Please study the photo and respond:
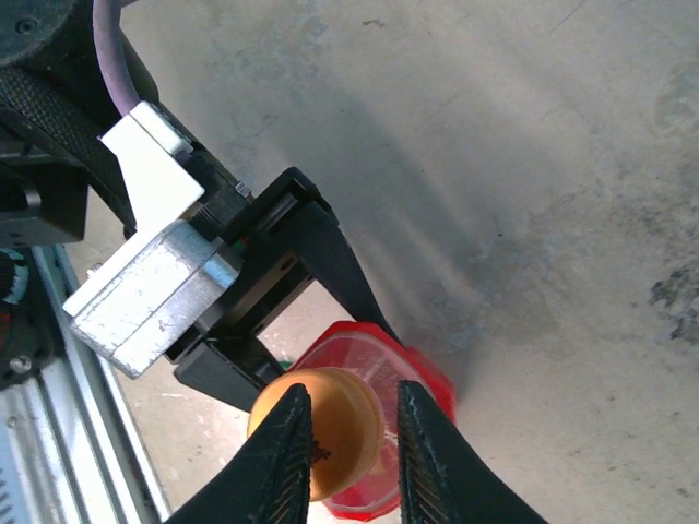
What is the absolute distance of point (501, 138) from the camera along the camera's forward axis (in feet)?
1.120

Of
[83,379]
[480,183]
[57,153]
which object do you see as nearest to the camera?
[57,153]

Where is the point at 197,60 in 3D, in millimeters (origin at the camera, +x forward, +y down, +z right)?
(439, -206, -158)

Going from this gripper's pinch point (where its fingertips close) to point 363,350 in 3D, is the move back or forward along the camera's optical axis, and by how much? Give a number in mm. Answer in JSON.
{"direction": "forward", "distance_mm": 63}

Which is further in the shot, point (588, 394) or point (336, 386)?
point (588, 394)

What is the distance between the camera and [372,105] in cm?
37.7

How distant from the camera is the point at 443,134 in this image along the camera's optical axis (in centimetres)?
35.4

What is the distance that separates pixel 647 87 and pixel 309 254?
1.023 feet

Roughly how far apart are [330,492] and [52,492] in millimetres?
378

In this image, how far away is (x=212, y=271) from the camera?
0.119m

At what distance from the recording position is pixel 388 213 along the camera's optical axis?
1.139 ft

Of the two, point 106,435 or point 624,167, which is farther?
point 106,435

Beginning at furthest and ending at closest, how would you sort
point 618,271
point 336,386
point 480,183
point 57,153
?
point 480,183 > point 618,271 > point 57,153 > point 336,386

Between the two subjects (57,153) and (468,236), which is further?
(468,236)

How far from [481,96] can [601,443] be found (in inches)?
10.73

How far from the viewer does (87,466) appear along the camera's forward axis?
35.1 centimetres

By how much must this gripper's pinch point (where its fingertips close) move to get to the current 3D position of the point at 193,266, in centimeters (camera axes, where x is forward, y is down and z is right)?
(2.1, -3.1, -4.4)

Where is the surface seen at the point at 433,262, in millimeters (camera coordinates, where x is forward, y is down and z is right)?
(328, 2, 64)

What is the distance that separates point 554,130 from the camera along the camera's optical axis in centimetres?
33.3

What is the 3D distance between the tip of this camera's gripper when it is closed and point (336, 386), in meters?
0.007

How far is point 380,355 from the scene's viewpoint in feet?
0.506

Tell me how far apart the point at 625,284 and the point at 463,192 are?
5.13 inches

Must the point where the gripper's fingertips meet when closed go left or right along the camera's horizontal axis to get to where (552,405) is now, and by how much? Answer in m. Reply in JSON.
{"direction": "right", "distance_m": 0.134}

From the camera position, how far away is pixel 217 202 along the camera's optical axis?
129 millimetres

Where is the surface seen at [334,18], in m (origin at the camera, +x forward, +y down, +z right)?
(0.412, -0.234, -0.014)

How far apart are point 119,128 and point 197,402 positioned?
10.82 inches

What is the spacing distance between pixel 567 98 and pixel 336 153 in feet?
0.626
